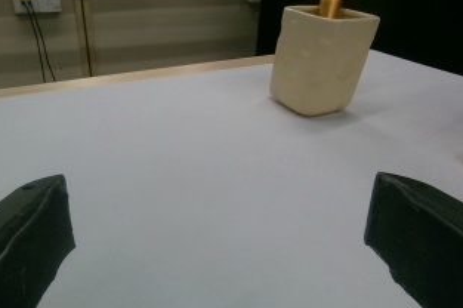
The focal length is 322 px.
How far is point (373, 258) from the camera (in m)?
0.21
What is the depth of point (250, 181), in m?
0.27
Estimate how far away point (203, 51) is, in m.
1.69
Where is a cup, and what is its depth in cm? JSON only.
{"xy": [323, 58], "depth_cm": 33.5}
